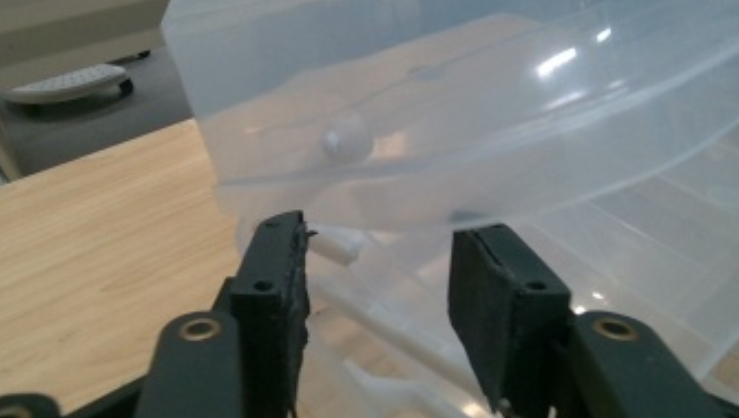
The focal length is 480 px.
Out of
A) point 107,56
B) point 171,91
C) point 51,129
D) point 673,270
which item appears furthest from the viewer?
point 171,91

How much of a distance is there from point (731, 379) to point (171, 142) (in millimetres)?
458

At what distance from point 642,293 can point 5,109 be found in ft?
6.774

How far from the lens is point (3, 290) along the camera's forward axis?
0.309m

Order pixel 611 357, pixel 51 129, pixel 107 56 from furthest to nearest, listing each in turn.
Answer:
pixel 51 129, pixel 107 56, pixel 611 357

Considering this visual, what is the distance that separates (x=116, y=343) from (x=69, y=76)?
167.3 centimetres

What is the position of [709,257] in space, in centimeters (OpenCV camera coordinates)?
(23.7, 3.5, 35.5)

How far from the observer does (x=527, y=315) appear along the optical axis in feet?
0.247

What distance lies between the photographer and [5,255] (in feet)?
1.097

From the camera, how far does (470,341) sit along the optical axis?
0.304ft

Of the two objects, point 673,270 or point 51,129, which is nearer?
point 673,270

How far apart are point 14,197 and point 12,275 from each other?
10.1cm

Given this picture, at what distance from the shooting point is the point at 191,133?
464mm

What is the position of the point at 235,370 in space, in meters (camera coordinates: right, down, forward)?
(-0.017, 0.020, 0.058)

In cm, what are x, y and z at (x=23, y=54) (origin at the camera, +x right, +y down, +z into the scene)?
(-85.7, -38.4, 111.7)

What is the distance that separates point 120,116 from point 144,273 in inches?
60.40

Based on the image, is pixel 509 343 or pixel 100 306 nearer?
pixel 509 343

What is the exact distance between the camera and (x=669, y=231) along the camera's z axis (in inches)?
14.73

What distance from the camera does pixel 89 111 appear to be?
64.99 inches

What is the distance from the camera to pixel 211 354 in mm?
61

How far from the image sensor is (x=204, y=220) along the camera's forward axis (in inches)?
14.51

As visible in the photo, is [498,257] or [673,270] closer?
[498,257]

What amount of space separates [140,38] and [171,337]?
144.6cm
